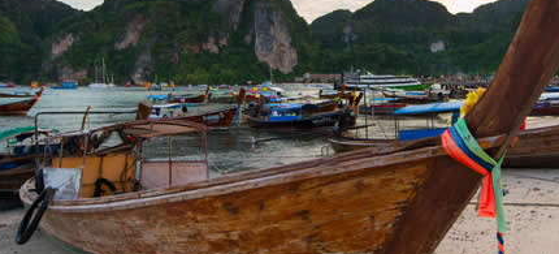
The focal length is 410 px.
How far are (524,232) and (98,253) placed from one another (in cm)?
520

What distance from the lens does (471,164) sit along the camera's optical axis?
2.14 meters

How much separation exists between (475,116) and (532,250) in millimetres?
3362

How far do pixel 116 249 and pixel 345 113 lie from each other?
19.9m

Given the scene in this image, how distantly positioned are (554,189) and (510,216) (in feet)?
6.89

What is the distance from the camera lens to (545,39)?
6.07 feet

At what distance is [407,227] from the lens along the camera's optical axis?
100 inches

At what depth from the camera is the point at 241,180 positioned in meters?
2.90

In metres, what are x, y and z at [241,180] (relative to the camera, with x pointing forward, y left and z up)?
(2.90, 0.25, -0.37)

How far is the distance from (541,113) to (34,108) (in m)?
58.4

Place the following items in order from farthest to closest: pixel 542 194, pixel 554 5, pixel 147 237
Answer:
pixel 542 194 > pixel 147 237 > pixel 554 5

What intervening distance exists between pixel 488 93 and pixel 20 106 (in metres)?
43.4

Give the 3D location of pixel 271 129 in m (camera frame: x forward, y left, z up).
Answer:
(24.78, 0.40, -0.19)

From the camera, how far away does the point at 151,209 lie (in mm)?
3448

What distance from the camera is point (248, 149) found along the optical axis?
63.0ft

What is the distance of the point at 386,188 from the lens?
95.8 inches

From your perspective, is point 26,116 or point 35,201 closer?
point 35,201

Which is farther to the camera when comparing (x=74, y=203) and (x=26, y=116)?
(x=26, y=116)

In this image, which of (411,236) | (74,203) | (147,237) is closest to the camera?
(411,236)

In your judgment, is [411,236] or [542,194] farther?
[542,194]

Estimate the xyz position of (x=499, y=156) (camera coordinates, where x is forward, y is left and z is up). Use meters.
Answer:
(2.13, -1.19, -0.16)

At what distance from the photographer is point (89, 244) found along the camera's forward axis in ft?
15.5

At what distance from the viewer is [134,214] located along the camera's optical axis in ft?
12.0
